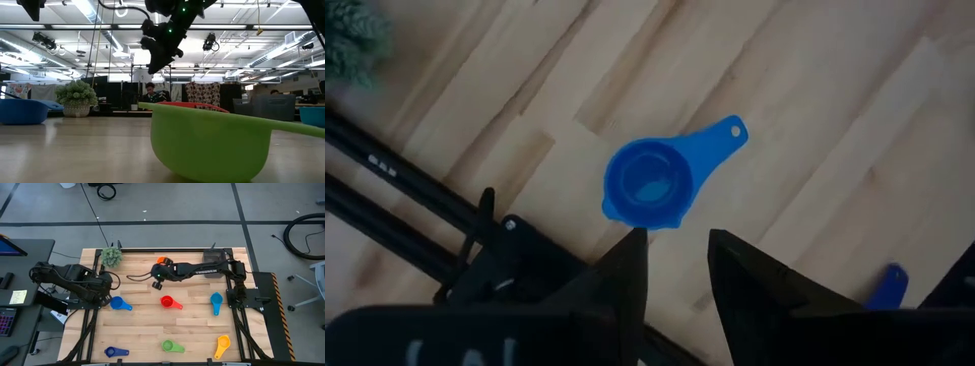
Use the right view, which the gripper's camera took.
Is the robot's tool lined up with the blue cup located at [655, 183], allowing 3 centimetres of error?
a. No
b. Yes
a
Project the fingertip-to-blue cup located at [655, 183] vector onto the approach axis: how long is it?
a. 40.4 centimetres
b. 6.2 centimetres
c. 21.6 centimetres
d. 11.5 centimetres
c
